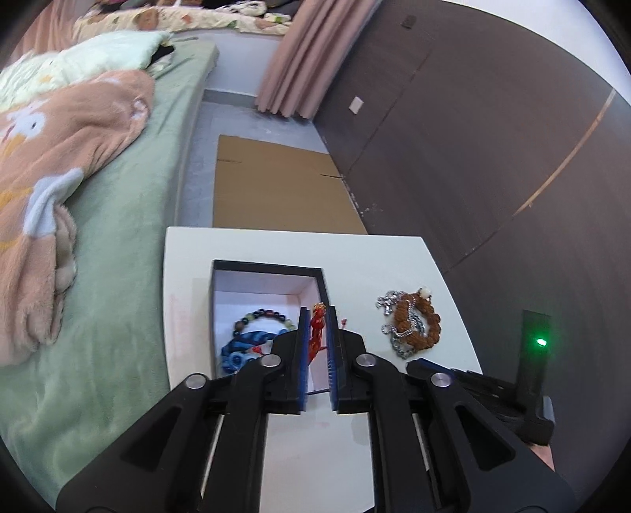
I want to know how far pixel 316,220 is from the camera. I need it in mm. 1024 millimeters
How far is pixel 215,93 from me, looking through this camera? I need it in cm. 124.0 centimeters
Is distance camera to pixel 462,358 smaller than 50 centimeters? yep
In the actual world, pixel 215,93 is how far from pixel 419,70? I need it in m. 1.235 meters
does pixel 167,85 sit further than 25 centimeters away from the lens yep
